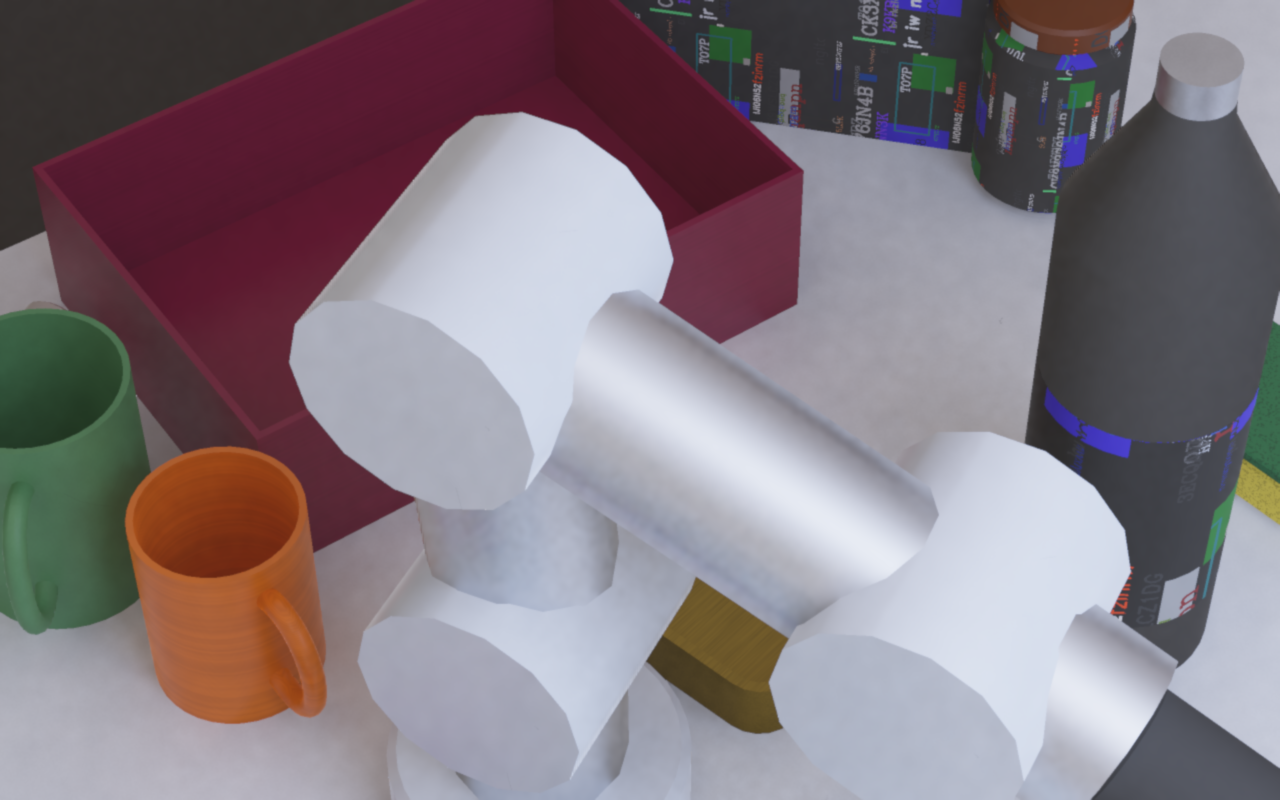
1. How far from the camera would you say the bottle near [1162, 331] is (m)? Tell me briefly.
Somewhere near 1.077 metres.
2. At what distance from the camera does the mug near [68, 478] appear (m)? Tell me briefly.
Somewhere near 1.193 metres.
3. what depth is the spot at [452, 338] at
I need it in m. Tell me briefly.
Approximately 0.932 metres.
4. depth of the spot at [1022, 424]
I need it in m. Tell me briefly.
The spot at [1022, 424] sits about 1.338 metres away.
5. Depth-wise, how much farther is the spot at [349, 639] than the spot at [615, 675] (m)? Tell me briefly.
That's about 0.174 metres.
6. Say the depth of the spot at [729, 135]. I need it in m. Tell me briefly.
Somewhere near 1.367 metres.
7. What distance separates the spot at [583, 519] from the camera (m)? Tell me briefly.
Somewhere near 1.041 metres.
